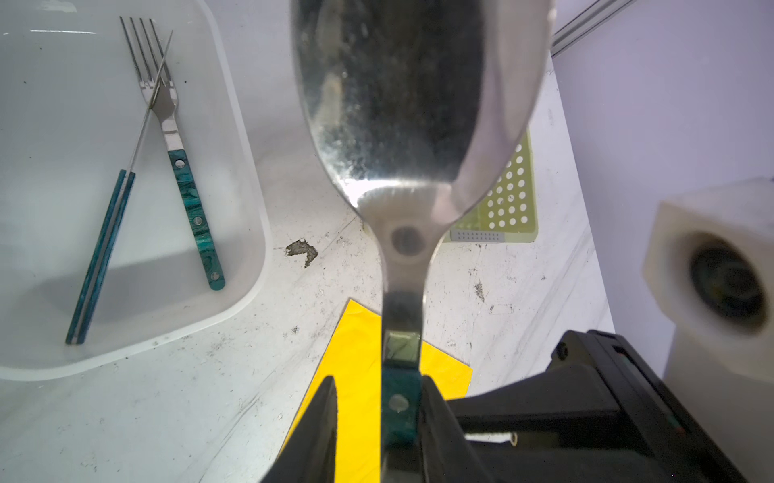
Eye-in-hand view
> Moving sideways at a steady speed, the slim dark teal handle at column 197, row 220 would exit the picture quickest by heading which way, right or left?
left
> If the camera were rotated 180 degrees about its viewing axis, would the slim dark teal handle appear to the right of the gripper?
yes
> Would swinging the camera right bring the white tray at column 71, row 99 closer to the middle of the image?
no
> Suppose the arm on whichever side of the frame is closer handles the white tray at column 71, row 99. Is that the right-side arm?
no
